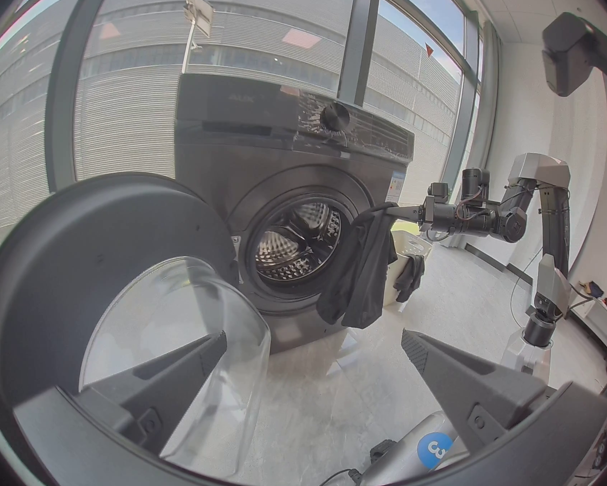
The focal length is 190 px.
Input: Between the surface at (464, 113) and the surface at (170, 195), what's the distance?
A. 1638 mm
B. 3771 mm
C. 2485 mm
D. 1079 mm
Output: C. 2485 mm
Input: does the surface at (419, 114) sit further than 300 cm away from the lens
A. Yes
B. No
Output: B. No
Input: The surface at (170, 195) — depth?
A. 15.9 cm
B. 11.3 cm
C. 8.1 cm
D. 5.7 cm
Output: A. 15.9 cm
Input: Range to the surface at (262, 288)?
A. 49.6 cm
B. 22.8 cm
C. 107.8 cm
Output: A. 49.6 cm
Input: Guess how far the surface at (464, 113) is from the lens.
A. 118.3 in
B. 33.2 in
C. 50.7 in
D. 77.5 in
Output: C. 50.7 in
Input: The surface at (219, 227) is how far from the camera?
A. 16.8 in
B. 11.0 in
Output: B. 11.0 in
